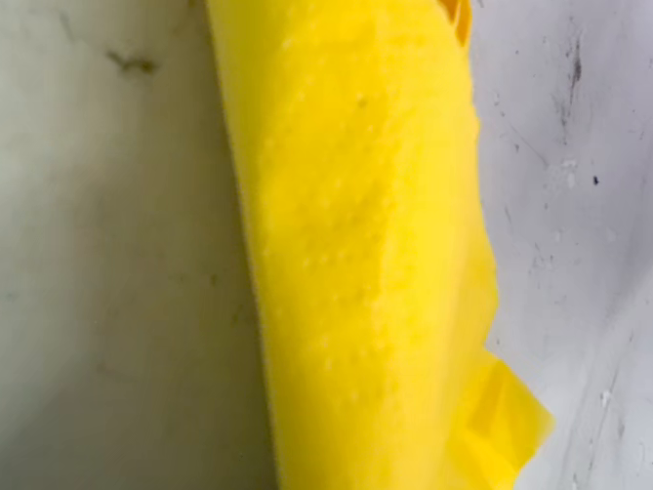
> Check whether the distance from the camera to pixel <569, 78> is below 10 centimetres.
A. No B. Yes
A. No
> Which has the larger depth value, pixel <537, 350> or pixel <5, 210>?
A. pixel <5, 210> B. pixel <537, 350>
B. pixel <537, 350>
> Is pixel <117, 391> in excess of 3 centimetres from the lens?
A. No B. Yes
B. Yes
> Find the distance between pixel <603, 276> and the camera.
A. 20.0 centimetres B. 13.2 centimetres C. 46.4 centimetres D. 30.5 centimetres
A. 20.0 centimetres
